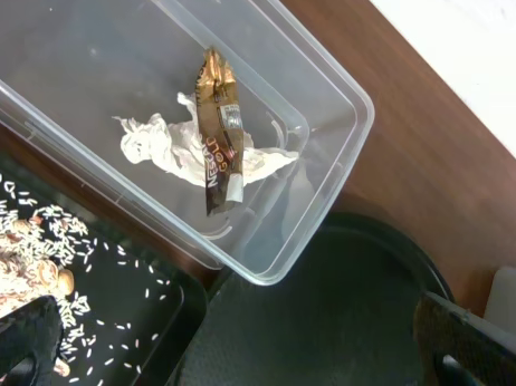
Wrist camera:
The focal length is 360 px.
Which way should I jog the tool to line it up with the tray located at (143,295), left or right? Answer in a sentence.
Relative to my fingers, the tray located at (143,295) is on my left.

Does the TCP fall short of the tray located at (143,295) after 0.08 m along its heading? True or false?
true

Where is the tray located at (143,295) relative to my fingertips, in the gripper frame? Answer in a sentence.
Measured from the fingertips in gripper coordinates, the tray located at (143,295) lies 0.083 m left, 0.148 m down and 0.167 m forward.

